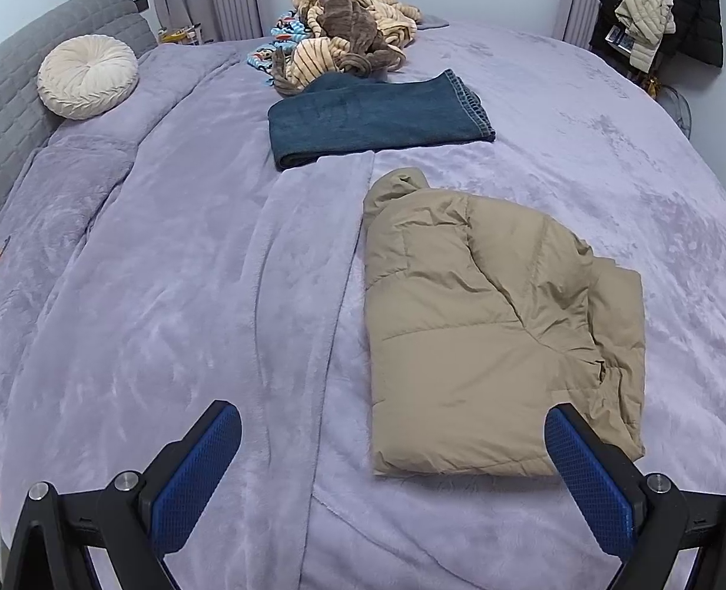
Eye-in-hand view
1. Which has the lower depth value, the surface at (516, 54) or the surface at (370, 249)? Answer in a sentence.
Between the surface at (516, 54) and the surface at (370, 249), the one that comes first in depth is the surface at (370, 249).
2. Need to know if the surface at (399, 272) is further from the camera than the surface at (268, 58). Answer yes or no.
no
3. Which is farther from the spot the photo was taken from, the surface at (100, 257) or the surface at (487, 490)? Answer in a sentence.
Of the two, the surface at (100, 257) and the surface at (487, 490), the farther is the surface at (100, 257).
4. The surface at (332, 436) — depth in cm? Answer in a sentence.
The image puts the surface at (332, 436) at a depth of 37.1 centimetres.
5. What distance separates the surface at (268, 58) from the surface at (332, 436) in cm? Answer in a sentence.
From the surface at (268, 58) to the surface at (332, 436) it is 97.7 centimetres.
